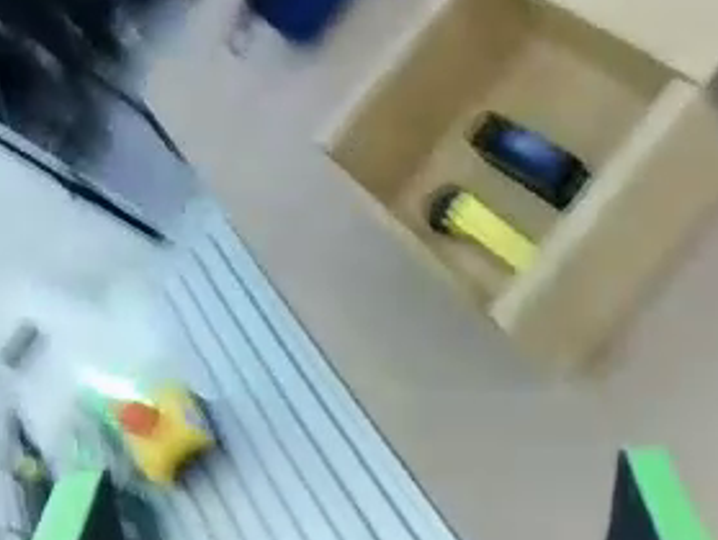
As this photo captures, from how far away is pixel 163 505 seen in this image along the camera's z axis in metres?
0.97

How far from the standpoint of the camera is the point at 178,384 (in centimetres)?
97.7

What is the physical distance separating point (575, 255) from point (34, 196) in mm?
941

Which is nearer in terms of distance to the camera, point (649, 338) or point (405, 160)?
point (649, 338)

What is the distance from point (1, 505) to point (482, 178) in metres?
0.82

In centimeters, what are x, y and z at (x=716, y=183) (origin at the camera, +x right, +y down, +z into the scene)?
(21.9, -5.1, 54.1)

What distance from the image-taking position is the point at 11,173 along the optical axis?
1.22 m

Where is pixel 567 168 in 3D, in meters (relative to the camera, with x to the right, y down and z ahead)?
(0.137, -0.066, 0.601)

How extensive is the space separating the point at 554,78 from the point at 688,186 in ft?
0.60

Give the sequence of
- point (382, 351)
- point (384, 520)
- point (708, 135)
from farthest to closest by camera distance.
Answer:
point (384, 520)
point (382, 351)
point (708, 135)

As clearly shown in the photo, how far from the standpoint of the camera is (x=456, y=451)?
1.981 feet

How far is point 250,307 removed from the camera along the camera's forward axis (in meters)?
1.01

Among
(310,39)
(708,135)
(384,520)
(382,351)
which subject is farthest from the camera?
(310,39)

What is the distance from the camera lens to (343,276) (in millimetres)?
737

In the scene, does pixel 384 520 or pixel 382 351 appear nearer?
pixel 382 351

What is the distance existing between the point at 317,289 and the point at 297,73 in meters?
0.24

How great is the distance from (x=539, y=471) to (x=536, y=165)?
20.1 cm

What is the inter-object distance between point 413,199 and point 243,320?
1.133ft

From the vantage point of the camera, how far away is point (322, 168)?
0.81 m

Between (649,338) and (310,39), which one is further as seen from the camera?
(310,39)

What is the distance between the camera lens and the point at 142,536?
966 millimetres

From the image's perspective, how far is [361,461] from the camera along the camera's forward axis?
0.82 meters

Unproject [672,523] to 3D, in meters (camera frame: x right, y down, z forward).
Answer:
(0.041, 0.034, 0.116)
